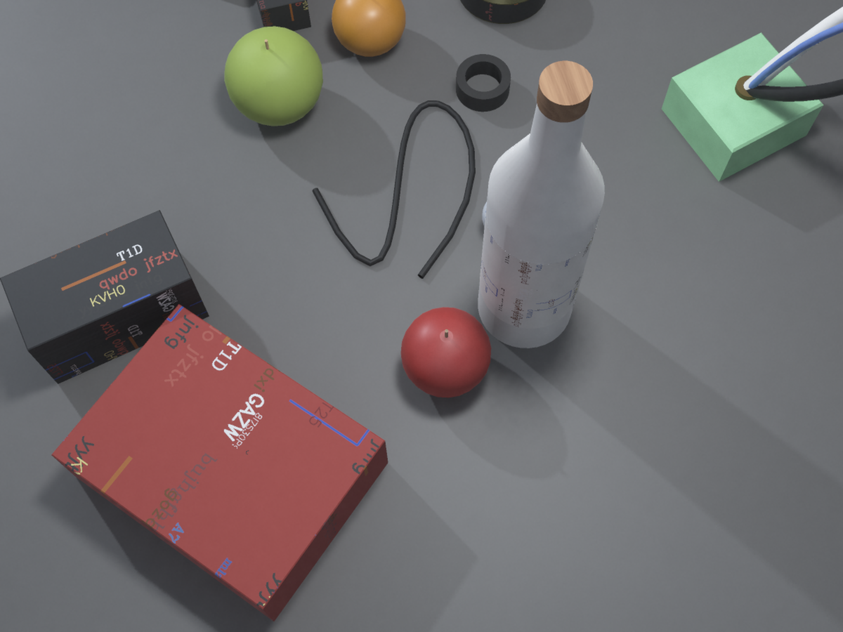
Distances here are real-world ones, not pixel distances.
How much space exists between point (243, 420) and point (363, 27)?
0.365 m

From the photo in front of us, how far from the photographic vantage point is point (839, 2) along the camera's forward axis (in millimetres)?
1004

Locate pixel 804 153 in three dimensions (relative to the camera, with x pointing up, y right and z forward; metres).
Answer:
(0.140, 0.329, 0.940)

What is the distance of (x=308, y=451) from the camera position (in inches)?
30.59

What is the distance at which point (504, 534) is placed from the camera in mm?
810

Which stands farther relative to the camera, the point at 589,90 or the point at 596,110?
the point at 596,110

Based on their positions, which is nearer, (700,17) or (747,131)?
(747,131)

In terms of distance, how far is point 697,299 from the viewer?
0.885m

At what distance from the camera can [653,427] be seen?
84.2 centimetres

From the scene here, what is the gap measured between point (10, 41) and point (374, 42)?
337mm

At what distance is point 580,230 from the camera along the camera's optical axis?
0.701 metres

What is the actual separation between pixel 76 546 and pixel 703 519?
18.36 inches

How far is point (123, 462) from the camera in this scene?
30.51 inches

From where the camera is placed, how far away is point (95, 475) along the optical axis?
771mm

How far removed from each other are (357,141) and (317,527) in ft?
1.169

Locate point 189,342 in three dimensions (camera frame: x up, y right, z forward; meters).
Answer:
(-0.020, -0.172, 0.812)

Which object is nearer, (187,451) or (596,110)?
(187,451)
